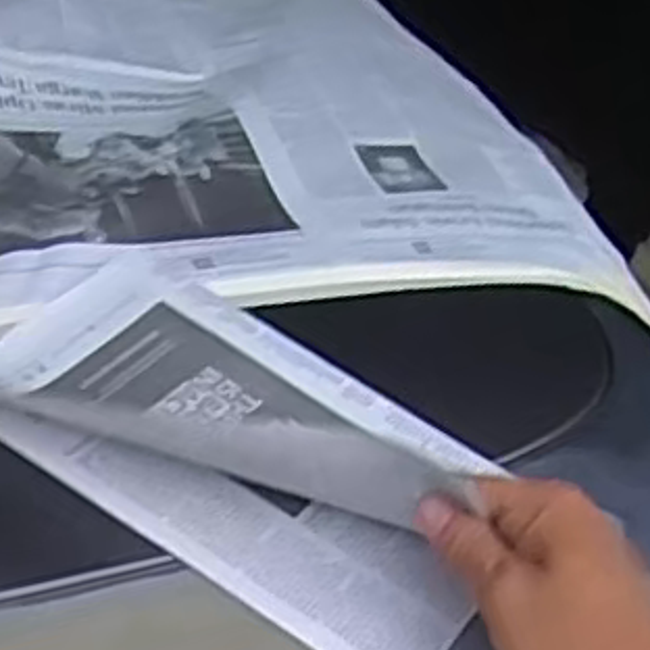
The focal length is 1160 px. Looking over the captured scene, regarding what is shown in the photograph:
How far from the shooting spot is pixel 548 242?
860 millimetres

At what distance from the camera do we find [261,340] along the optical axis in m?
0.658

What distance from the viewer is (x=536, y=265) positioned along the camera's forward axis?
816mm

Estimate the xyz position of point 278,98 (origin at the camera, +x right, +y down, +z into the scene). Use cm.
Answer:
(-3.6, -16.8, 89.7)

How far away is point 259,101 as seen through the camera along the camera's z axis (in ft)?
2.898

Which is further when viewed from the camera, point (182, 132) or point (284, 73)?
point (284, 73)

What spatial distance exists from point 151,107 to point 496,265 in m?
0.280

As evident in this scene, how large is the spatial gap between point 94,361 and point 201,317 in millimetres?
73

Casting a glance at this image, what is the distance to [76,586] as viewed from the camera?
0.512 meters

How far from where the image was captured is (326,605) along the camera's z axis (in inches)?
20.90

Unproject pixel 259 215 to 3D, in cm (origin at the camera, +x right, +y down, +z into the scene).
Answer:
(-4.4, -7.1, 77.7)

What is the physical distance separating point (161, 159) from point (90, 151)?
0.161ft

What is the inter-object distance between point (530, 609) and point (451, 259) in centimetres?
35.9

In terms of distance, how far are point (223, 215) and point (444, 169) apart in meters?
0.203

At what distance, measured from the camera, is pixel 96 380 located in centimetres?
60.5

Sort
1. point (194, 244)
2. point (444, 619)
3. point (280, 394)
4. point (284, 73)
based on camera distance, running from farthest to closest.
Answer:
point (284, 73), point (194, 244), point (280, 394), point (444, 619)

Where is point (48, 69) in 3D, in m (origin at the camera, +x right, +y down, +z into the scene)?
(-0.202, -0.184, 0.861)

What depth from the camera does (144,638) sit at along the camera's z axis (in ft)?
1.631

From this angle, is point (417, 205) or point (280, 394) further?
point (417, 205)

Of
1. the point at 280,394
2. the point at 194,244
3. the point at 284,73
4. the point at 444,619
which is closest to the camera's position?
the point at 444,619

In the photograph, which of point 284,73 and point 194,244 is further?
point 284,73

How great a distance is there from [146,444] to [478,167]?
1.411 feet

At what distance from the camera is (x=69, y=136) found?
0.813 metres
